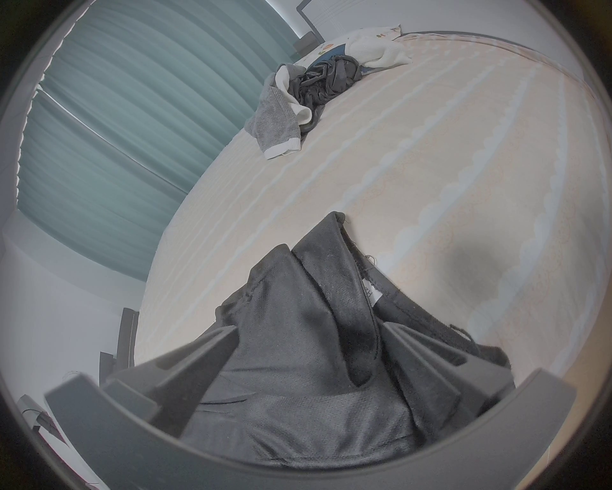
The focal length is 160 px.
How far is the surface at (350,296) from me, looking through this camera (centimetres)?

11.5

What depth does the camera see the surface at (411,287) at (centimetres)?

10.1

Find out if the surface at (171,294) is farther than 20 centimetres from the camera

Yes.

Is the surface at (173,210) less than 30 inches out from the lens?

No.

